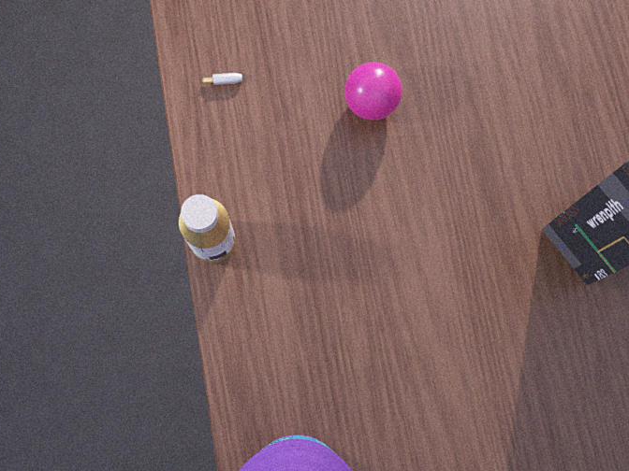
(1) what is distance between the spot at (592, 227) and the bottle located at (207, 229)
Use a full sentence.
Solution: The distance separating the spot at (592, 227) and the bottle located at (207, 229) is roughly 33.3 centimeters.
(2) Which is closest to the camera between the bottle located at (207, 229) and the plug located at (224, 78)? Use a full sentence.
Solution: In the comparison between the bottle located at (207, 229) and the plug located at (224, 78), the closer to the camera is the bottle.
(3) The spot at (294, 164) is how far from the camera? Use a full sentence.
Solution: Seen from the camera, the spot at (294, 164) lies at a depth of 76.2 centimeters.
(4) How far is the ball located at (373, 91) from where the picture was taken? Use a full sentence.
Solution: The ball located at (373, 91) sits 72.4 centimeters from the camera.
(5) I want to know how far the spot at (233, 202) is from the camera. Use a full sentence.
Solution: In camera coordinates, the spot at (233, 202) has a depth of 75.1 centimeters.
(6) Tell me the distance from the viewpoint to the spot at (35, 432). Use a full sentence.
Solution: As far as I can tell, the spot at (35, 432) is 151.0 centimeters from the camera.
